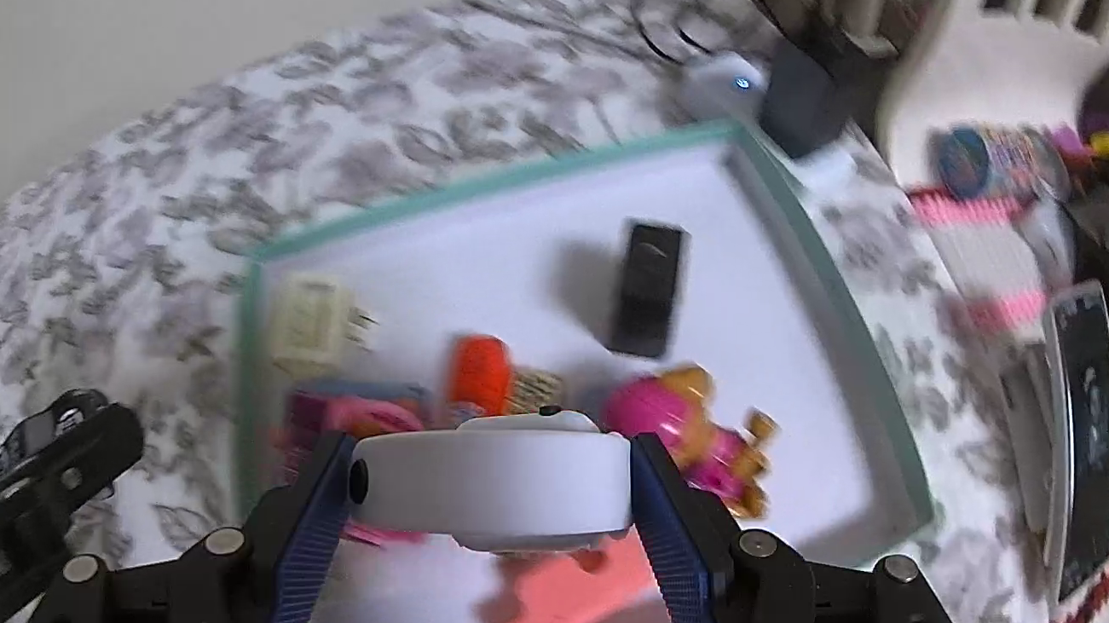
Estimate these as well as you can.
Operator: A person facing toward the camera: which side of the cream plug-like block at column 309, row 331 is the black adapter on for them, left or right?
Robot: left
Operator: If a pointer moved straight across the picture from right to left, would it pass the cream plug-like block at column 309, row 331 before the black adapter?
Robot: no
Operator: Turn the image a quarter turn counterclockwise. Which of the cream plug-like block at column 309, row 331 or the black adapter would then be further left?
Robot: the black adapter
